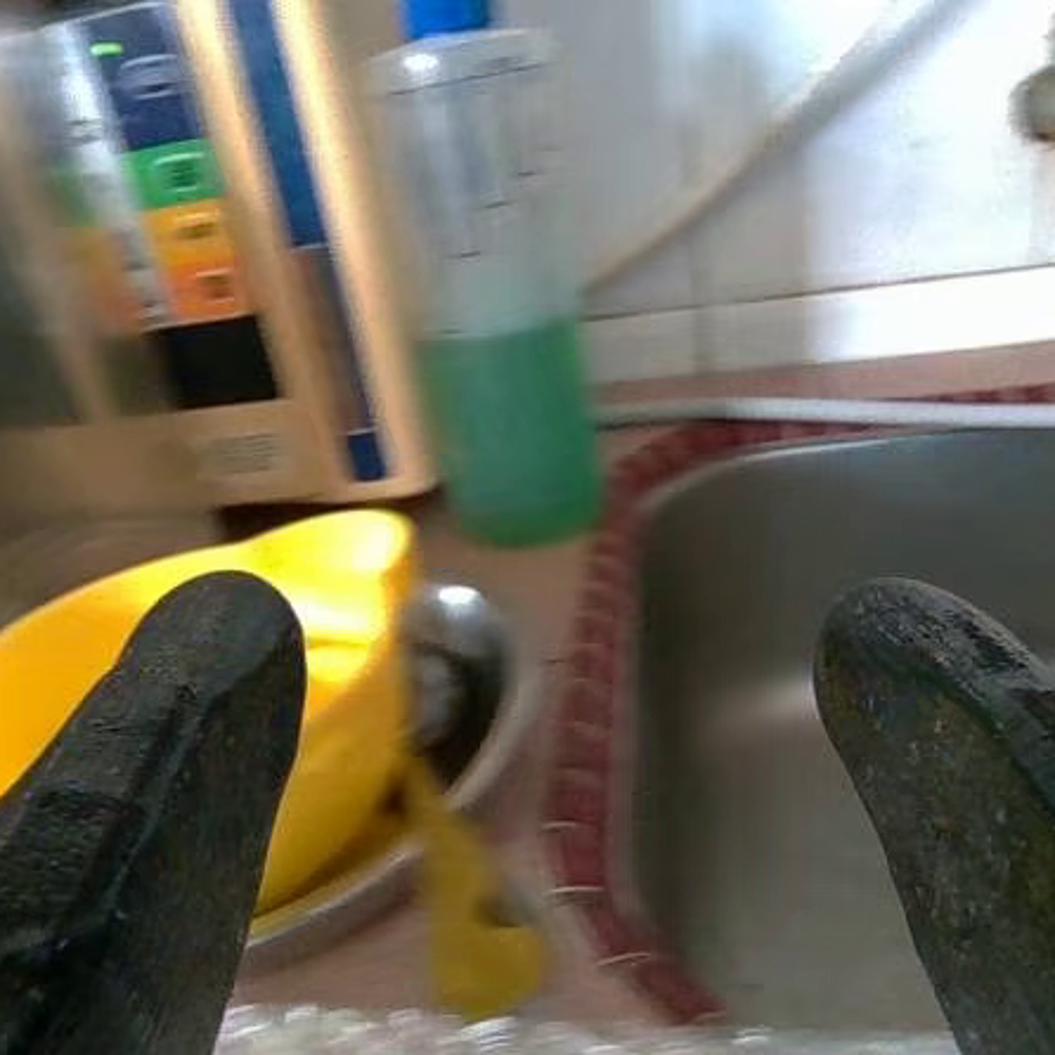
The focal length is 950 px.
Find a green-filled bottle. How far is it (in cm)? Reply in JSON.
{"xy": [464, 93], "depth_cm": 28.6}
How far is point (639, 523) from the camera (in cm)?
38.3
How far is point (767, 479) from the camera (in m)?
0.422
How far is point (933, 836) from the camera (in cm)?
8.2
